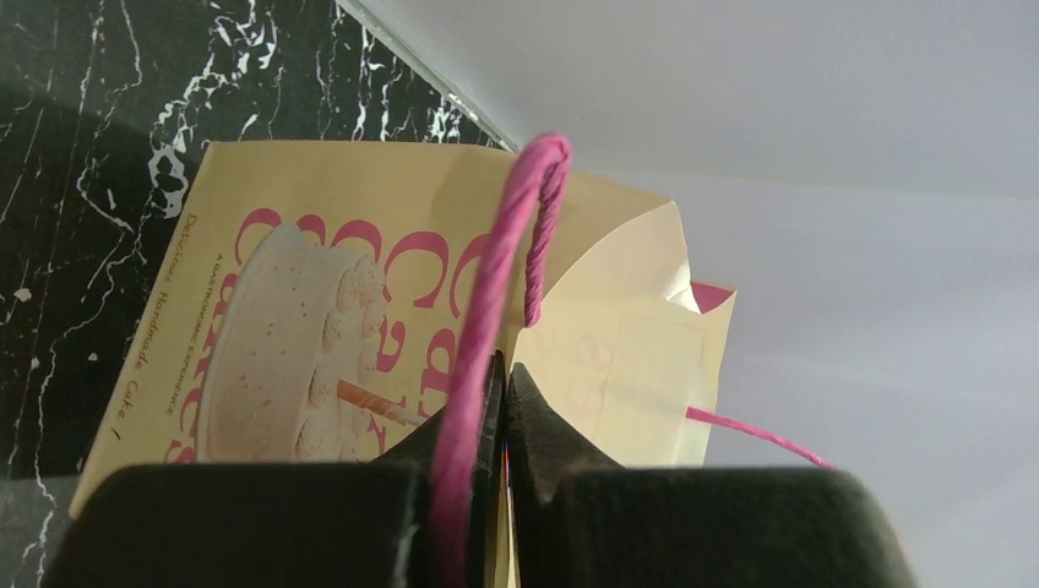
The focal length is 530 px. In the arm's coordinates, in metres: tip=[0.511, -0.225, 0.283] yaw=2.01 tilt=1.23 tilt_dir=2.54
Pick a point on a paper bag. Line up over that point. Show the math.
Paper bag: pixel (290, 358)
Where the gripper would land: (417, 348)
Error right in the picture ≈ -0.002 m
Error up in the picture ≈ -0.012 m
Picture right, in the arm's axes = (cos(yaw), sin(yaw)) = (cos(2.01), sin(2.01)) = (-0.425, 0.905)
Picture up, in the arm's axes = (-sin(yaw), cos(yaw)) = (-0.905, -0.425)
Move = error right · picture right + error up · picture up = -0.002 · (-0.425, 0.905) + (-0.012) · (-0.905, -0.425) = (0.012, 0.003) m
New position = tip + move = (0.511, -0.225) + (0.012, 0.003) = (0.523, -0.222) m
Length of the move = √(0.012² + 0.003²) = 0.012 m
Lined up before moving (within 0.02 m)? 0.012 < 0.02, so yes
